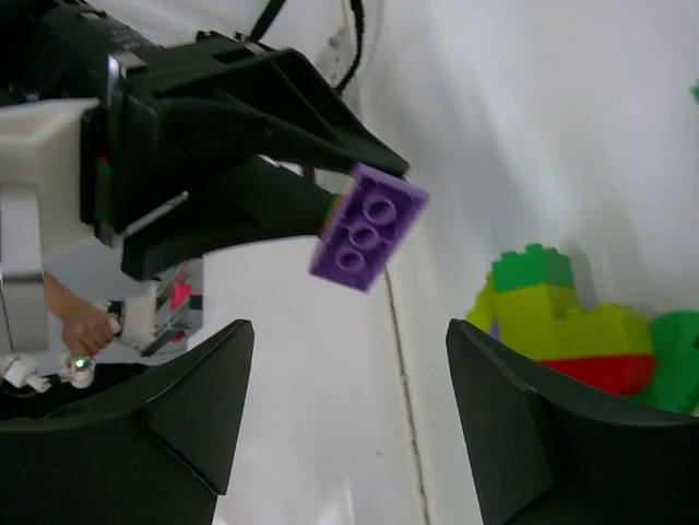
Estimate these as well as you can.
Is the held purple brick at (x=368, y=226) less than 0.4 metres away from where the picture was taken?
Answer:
yes
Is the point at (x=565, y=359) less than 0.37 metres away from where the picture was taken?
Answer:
yes
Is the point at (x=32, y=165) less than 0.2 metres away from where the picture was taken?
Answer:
yes
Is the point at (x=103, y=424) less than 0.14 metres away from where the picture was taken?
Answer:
yes
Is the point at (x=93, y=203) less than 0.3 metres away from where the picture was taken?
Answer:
yes
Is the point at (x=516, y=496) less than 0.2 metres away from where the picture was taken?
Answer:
yes
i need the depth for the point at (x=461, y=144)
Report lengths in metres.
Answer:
0.359
